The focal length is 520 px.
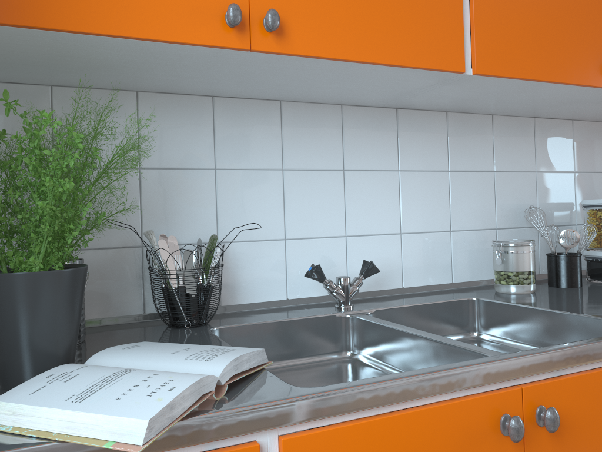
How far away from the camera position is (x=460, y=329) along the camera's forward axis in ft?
4.62

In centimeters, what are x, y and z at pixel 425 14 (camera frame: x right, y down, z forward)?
(31, -45, 114)

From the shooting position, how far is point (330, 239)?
4.75ft

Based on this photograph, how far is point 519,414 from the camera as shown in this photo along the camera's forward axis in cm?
82

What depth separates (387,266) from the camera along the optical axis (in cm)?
152

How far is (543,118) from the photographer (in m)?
1.78

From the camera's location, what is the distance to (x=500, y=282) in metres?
1.49

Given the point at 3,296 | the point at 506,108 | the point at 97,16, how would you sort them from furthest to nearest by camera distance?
the point at 506,108
the point at 97,16
the point at 3,296

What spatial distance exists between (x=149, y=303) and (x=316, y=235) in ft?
1.56

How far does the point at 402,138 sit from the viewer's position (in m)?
1.55

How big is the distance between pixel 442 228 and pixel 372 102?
0.46m

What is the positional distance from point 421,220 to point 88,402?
1.19 metres

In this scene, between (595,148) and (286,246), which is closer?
(286,246)

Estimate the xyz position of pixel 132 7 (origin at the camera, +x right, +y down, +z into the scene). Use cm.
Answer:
(-26, -36, 89)

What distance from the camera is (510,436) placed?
0.78 meters

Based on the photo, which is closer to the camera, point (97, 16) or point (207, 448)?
point (207, 448)

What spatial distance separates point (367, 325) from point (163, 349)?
56 cm

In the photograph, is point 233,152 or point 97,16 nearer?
point 97,16

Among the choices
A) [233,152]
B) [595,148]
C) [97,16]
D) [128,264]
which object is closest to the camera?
[97,16]

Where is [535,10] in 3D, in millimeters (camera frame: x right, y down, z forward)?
(614, -514, 1277)

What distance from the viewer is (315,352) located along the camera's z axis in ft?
4.04

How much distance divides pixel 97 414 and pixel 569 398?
0.74 metres

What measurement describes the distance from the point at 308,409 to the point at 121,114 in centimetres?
85
